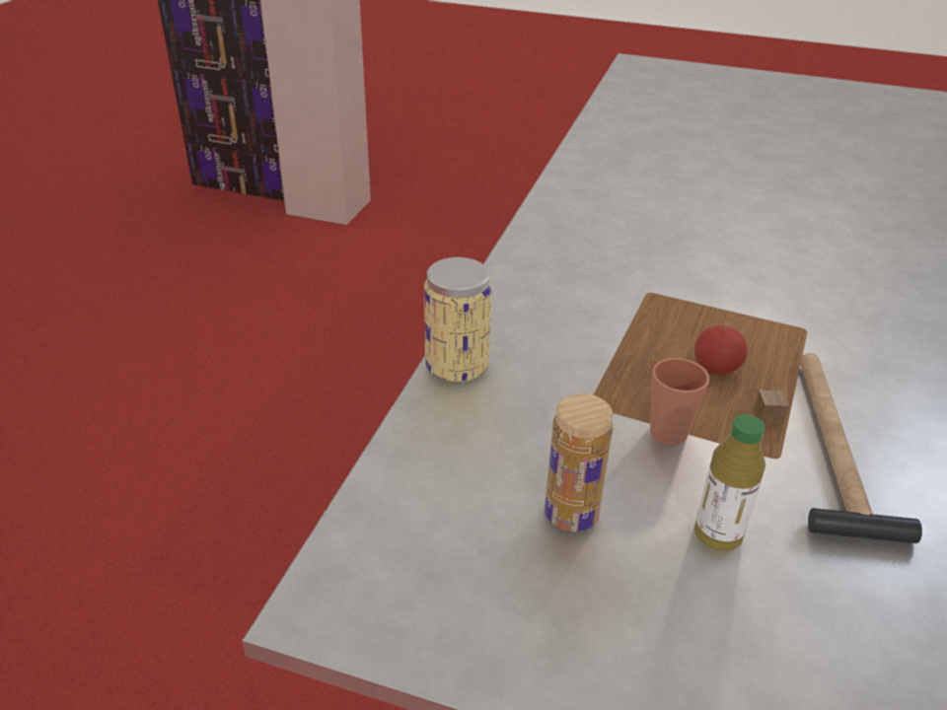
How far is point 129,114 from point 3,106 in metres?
0.602

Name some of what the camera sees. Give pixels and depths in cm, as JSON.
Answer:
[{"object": "block", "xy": [771, 406], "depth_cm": 105.3}, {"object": "bottle", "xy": [732, 485], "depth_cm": 84.6}]

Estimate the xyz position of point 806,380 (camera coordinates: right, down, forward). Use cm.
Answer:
(44.1, 3.3, 112.3)

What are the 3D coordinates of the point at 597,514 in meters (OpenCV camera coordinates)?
(0.133, 0.171, 0.912)

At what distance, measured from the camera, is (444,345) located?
1.087 metres

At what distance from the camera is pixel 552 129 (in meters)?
3.772

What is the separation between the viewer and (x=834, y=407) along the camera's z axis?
106.0cm

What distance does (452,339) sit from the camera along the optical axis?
107.8cm

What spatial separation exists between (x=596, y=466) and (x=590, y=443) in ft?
0.115

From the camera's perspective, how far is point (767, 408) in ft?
3.463

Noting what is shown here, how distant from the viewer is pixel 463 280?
3.453 ft

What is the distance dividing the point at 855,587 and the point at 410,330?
1743 millimetres

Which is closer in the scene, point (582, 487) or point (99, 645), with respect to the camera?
point (582, 487)

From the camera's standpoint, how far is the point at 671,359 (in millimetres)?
1022

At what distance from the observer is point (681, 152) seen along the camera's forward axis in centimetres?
176.6

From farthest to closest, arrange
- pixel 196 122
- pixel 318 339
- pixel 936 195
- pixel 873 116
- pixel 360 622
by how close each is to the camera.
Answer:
pixel 196 122
pixel 318 339
pixel 873 116
pixel 936 195
pixel 360 622

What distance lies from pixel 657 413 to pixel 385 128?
299.0cm

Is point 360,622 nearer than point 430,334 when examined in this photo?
Yes
